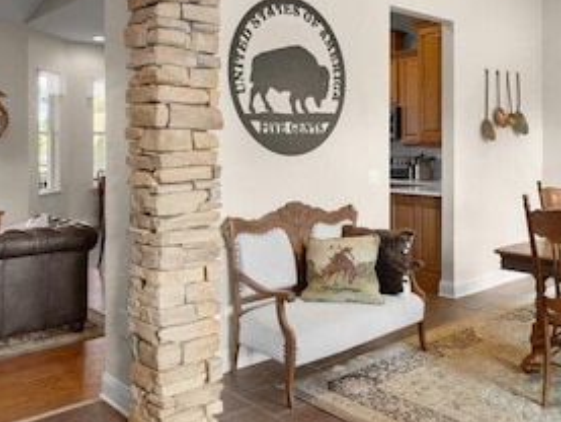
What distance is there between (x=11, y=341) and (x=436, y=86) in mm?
4011

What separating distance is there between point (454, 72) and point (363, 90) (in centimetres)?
129

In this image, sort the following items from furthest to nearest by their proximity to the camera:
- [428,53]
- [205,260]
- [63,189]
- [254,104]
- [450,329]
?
[63,189] → [428,53] → [450,329] → [254,104] → [205,260]

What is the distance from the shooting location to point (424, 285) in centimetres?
544

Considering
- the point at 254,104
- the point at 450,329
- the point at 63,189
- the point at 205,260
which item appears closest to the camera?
the point at 205,260

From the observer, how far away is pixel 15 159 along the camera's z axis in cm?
770

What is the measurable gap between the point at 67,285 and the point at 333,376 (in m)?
1.97

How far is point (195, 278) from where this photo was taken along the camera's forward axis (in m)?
2.79

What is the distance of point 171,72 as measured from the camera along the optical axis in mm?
2591

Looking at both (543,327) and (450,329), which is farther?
(450,329)

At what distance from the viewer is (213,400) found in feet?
9.47

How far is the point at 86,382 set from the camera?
3471 millimetres

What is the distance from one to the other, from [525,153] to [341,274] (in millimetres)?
3390

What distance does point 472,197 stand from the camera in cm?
537

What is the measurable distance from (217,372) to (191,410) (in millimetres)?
202

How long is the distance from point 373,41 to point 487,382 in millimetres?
2374

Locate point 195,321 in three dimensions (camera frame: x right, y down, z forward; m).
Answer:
(-0.39, 0.49, 2.80)

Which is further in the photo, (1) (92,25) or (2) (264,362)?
(1) (92,25)

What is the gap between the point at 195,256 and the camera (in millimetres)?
2778

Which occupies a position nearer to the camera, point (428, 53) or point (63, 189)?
point (428, 53)

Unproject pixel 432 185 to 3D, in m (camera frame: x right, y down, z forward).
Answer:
(1.45, -0.26, 5.71)

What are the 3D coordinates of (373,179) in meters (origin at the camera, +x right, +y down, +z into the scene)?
(0.68, -0.25, 4.37)

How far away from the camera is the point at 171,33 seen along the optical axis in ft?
8.42
